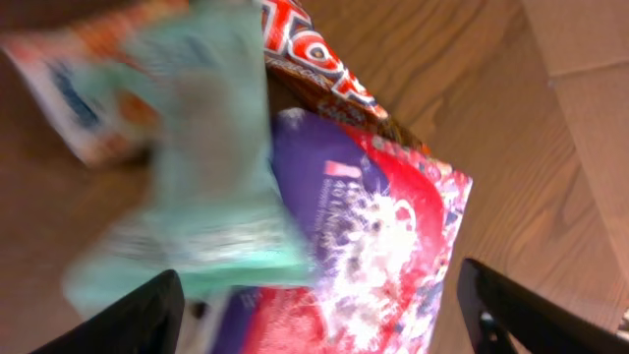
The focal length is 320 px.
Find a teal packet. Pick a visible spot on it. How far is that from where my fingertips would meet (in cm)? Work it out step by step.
Where the fingertips would meet: pixel (310, 292), depth ≈ 9.5 cm
Teal packet: pixel (212, 230), depth ≈ 13.5 cm
Forward = object depth − fingertip depth = 13.5 − 9.5 = 4.0 cm
Right of the fingertips ≈ -4.2 cm
Down from the fingertips ≈ -1.2 cm
Straight-line distance = √(forward² + right² + down²) = √(4.0² + (-4.2)² + (-1.2)²) = 5.9 cm
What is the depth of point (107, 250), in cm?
15.8
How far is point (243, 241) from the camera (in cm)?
13.6
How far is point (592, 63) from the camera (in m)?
0.326
